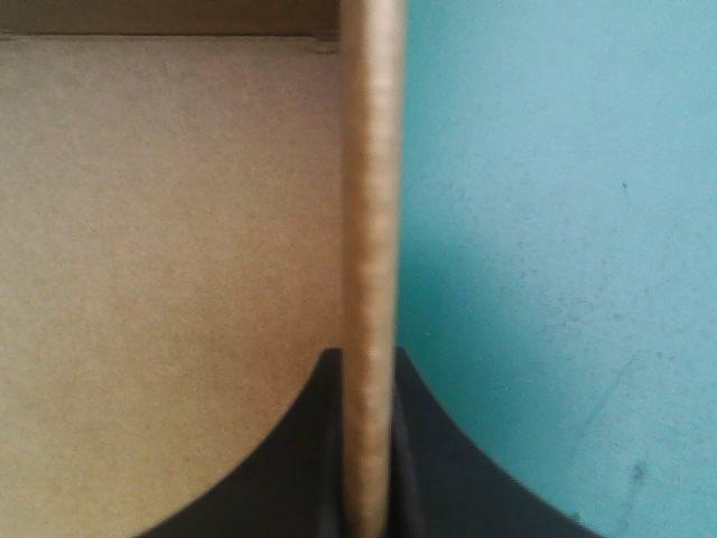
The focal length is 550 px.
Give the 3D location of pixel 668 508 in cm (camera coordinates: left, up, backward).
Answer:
(-15.2, -13.0, -27.3)

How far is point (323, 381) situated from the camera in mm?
101

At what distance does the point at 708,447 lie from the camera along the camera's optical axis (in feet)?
0.892

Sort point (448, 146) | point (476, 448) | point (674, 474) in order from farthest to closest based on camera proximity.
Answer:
point (448, 146)
point (674, 474)
point (476, 448)

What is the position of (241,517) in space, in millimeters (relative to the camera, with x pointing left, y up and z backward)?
(13, -31, -62)

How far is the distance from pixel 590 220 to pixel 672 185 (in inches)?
1.72

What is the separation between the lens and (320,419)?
0.088 meters

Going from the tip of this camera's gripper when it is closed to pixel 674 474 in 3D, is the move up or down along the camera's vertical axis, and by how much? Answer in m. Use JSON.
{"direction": "down", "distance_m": 0.082}

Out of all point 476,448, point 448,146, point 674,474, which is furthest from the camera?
point 448,146

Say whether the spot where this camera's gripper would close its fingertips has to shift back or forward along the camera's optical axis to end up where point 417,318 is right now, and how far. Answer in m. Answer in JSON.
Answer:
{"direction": "forward", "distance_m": 0.196}

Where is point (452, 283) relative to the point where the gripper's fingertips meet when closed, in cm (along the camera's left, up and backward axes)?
(-5.3, 0.9, -19.4)

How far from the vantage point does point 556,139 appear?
1.024 feet

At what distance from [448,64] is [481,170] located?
0.069 metres

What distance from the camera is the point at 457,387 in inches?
12.09

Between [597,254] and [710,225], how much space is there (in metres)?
0.056

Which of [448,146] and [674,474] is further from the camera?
[448,146]

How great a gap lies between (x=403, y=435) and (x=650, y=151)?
10.76 inches

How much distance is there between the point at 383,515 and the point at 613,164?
270 millimetres

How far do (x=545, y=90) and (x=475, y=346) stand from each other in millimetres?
151

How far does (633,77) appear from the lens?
0.306 meters

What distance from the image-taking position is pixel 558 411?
292 millimetres

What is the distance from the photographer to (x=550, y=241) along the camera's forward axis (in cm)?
30.5

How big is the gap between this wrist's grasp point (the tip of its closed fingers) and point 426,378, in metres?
0.199

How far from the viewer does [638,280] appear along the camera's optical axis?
0.291 m

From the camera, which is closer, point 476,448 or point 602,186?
point 476,448

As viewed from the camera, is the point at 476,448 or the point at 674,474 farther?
the point at 674,474

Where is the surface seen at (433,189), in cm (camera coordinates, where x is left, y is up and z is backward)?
(-4.5, 3.1, -32.7)
